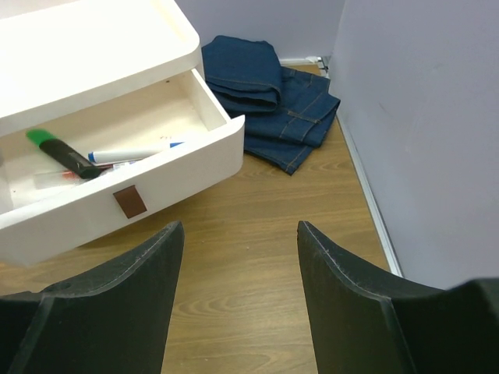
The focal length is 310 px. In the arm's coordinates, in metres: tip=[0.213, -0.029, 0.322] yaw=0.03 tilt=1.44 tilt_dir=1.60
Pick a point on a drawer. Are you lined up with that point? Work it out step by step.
Drawer: pixel (49, 221)
Going straight down, the gripper lands at: (244, 328)
Offset right in the image ≈ -0.166 m
Offset up in the image ≈ 0.055 m
Image right, in the arm's axes = (cos(yaw), sin(yaw)) = (cos(0.03), sin(0.03)) = (1.000, 0.030)
Image up, in the arm's axes = (-sin(yaw), cos(yaw)) = (-0.030, 1.000)
Move = offset right × image right + offset up × image up = -0.166 × (1.000, 0.030) + 0.055 × (-0.030, 1.000) = (-0.168, 0.050) m
Goal = tip + move = (0.213, -0.029) + (-0.168, 0.050) = (0.045, 0.021) m
Length of the move = √((-0.168)² + 0.050²) = 0.175 m
Lined up (within 0.02 m)? 0.175 ≥ 0.02, so no
